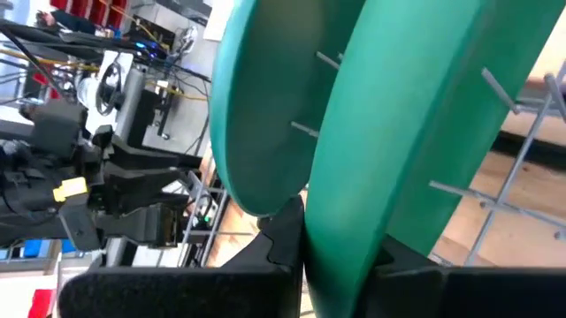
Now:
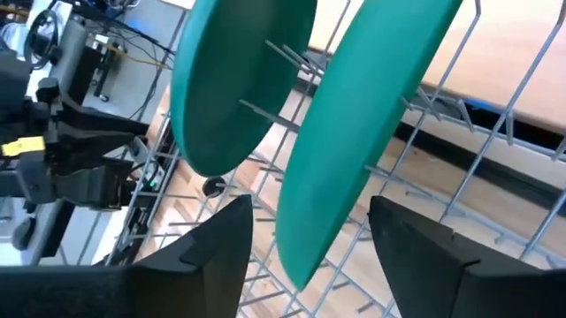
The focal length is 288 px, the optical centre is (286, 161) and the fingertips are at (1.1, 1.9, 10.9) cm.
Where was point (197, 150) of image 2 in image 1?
[244, 185]
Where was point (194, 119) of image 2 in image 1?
[238, 149]
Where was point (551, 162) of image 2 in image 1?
out of view
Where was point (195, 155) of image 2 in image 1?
[240, 190]
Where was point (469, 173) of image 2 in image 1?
out of view
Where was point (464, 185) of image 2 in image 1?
out of view
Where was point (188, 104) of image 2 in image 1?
[229, 131]
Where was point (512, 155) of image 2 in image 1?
out of view
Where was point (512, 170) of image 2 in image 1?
out of view
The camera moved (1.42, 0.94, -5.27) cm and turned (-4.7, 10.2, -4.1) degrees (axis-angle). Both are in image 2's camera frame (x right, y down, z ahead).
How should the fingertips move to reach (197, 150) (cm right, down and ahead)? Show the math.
In image 1: (244, 185)
Lens distortion: small
Corrected for the turn = (244, 185) rotated by (4.7, -10.2, 4.1) degrees = (189, 157)
Shift in x = 189 - 197 = -8 px, too small to triangulate
Depth ≈ 25.4 cm
Right of the camera = (x - centre x) * depth / focal length = (197 - 286) * 25.4 / 288 = -7.8 cm
Down from the camera = (y - centre y) * depth / focal length = (150 - 161) * 25.4 / 288 = -1.0 cm
Offset = (right, down, depth) - fingertips = (-7.8, -1.0, 25.4) - (1.1, 1.9, 10.9) = (-8.9, -2.9, 14.5) cm
Between the fingers? no
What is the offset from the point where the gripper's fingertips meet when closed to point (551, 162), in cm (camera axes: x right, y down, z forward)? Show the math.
In image 1: out of view, so can't triangulate
Depth ≈ 25.2 cm
Right of the camera ≈ 23.5 cm
Down from the camera ≈ 0.1 cm
Offset = (right, down, depth) - fingertips = (23.5, 0.1, 25.2) - (1.1, 1.9, 10.9) = (22.4, -1.8, 14.3) cm
Between the fingers? no
